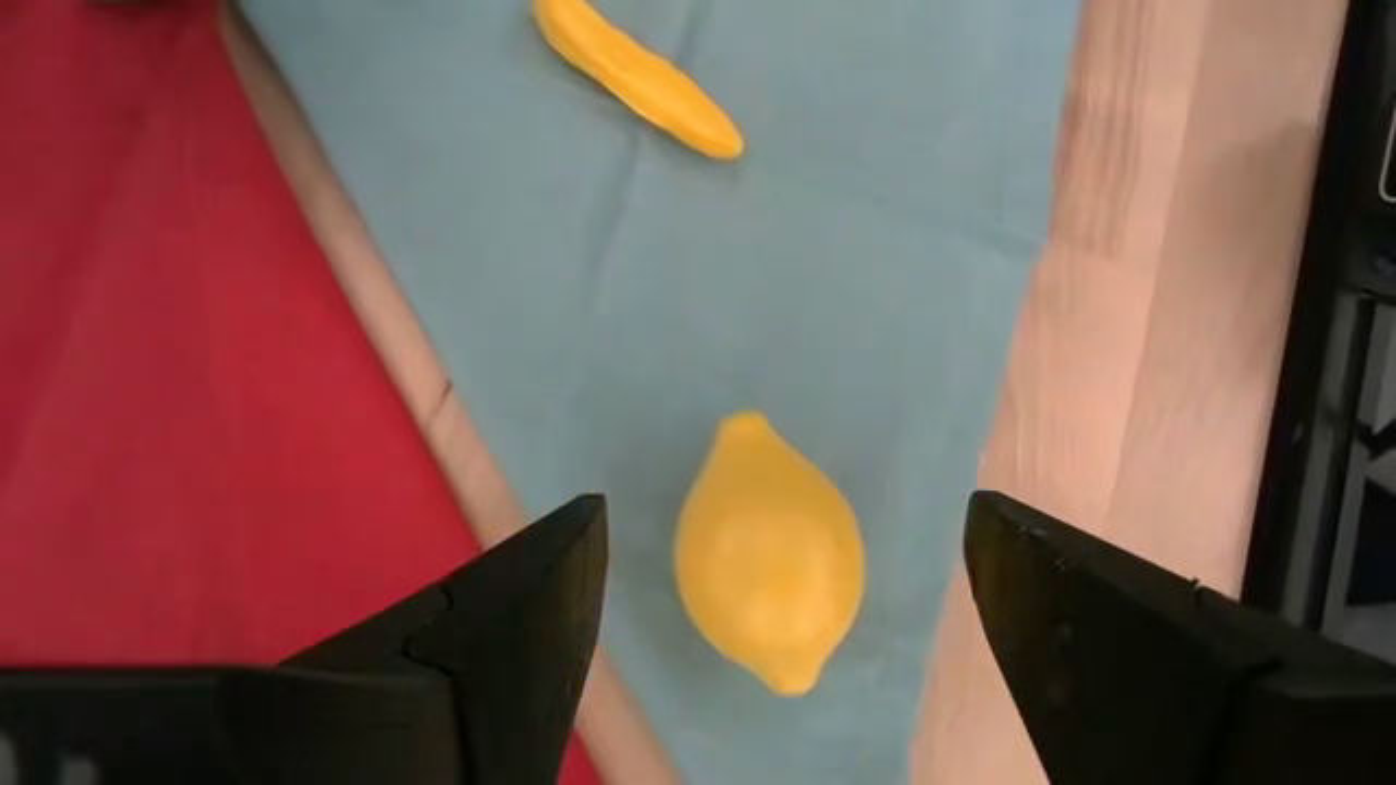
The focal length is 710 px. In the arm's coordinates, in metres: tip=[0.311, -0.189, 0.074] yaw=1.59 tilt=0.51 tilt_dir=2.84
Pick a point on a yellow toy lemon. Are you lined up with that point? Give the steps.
Yellow toy lemon: at (768, 546)
Where the gripper would land: (715, 516)
Error right in the picture: about 0.011 m
Error up in the picture: about -0.006 m
Picture right, in the arm's axes = (cos(yaw), sin(yaw)) = (cos(1.59), sin(1.59)) = (-0.019, 1.000)
Picture up, in the arm's axes = (-sin(yaw), cos(yaw)) = (-1.000, -0.019)
Move = error right * picture right + error up * picture up = 0.011 * (-0.019, 1.000) + (-0.006) * (-1.000, -0.019) = (0.006, 0.011) m
New position = tip + move = (0.311, -0.189) + (0.006, 0.011) = (0.317, -0.178) m
Length of the move = sqrt(0.006^2 + 0.011^2) = 0.013 m
Lined up (within 0.02 m)? 0.013 < 0.02, so yes
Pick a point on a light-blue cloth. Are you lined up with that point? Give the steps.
Light-blue cloth: at (651, 286)
Where the gripper would land: (715, 516)
Error right in the picture: about -0.012 m
Error up in the picture: about 0.059 m
Picture right, in the arm's axes = (cos(yaw), sin(yaw)) = (cos(1.59), sin(1.59)) = (-0.019, 1.000)
Picture up, in the arm's axes = (-sin(yaw), cos(yaw)) = (-1.000, -0.019)
Move = error right * picture right + error up * picture up = -0.012 * (-0.019, 1.000) + 0.059 * (-1.000, -0.019) = (-0.059, -0.013) m
New position = tip + move = (0.311, -0.189) + (-0.059, -0.013) = (0.252, -0.202) m
Length of the move = sqrt((-0.059)^2 + (-0.013)^2) = 0.060 m
Lined up (within 0.02 m)? 0.060 >= 0.02, so no
